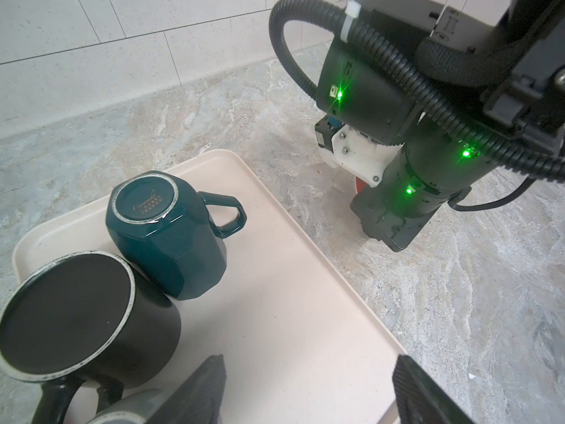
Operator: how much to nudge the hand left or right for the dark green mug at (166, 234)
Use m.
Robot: Something like 0.107 m left.
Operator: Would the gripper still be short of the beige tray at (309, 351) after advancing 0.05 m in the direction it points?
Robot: Yes.
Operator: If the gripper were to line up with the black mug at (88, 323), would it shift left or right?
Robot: Going by the photo, left.
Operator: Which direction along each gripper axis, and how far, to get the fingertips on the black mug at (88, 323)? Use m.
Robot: The TCP reaches the black mug at (88, 323) after a tool-frame translation of 0.142 m left, 0.035 m down and 0.050 m forward.
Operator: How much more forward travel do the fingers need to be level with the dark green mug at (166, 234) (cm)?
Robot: I'd say 9.7 cm.
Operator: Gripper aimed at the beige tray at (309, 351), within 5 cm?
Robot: No.
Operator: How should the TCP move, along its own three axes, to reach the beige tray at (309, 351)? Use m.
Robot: Move 0.001 m left, 0.130 m down and 0.102 m forward.
